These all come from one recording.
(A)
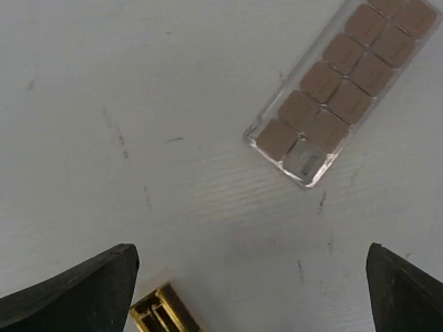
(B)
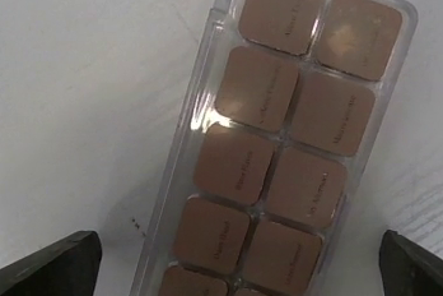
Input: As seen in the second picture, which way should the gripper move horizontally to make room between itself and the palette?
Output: Left.
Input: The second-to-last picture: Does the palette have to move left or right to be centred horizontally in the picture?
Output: Left.
